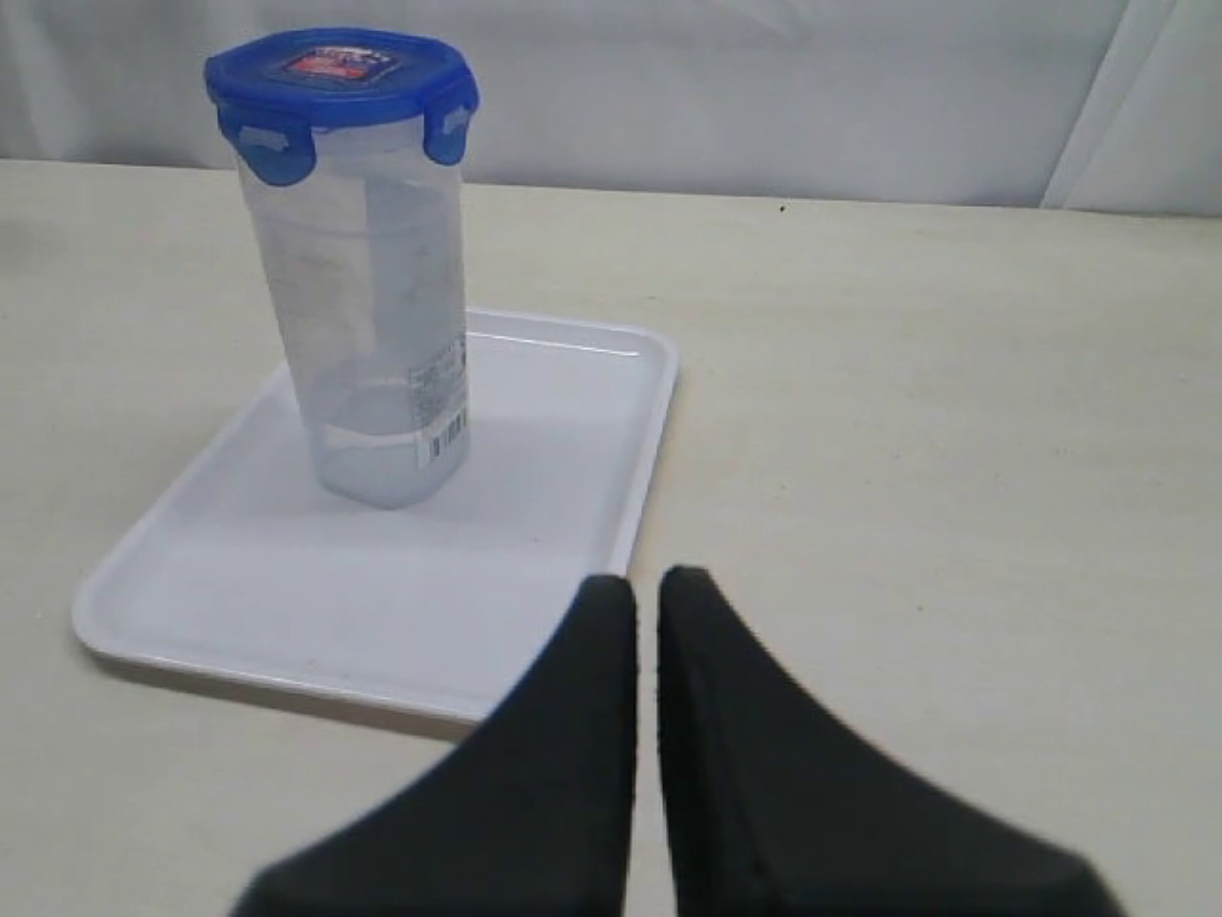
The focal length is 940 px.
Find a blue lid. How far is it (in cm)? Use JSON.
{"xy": [287, 85], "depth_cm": 29.0}
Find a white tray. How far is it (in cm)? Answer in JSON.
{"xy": [252, 577], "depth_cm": 37.0}
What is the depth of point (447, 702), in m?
0.318
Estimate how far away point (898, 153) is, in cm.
67.1
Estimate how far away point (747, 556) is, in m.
0.388
